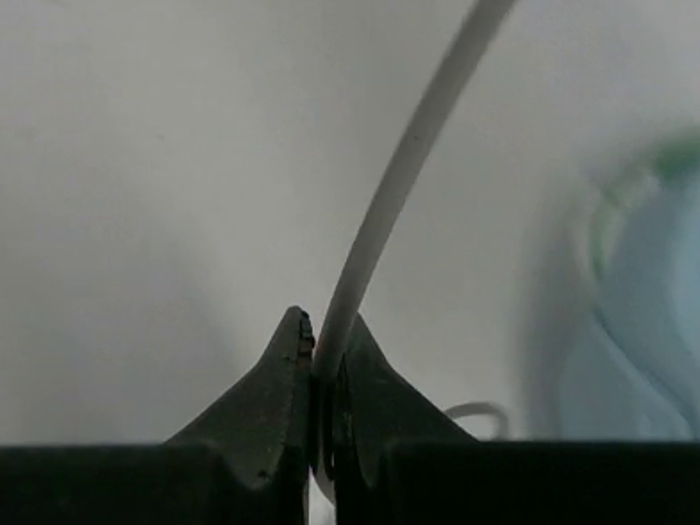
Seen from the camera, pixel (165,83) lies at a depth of 31.6 cm.
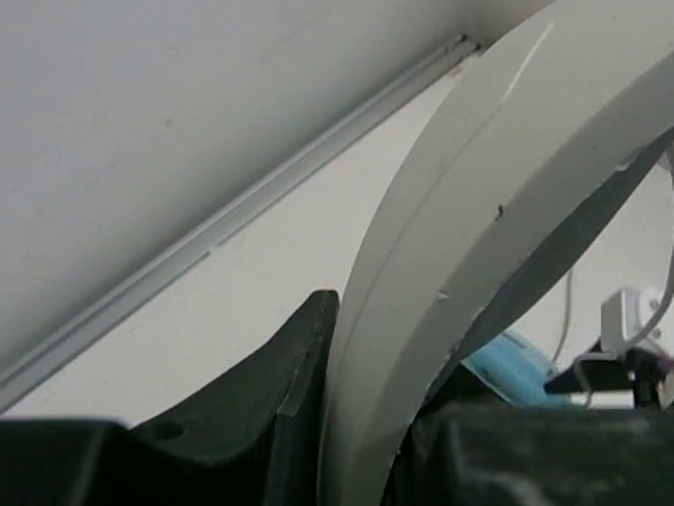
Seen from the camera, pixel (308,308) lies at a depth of 13.3 cm.
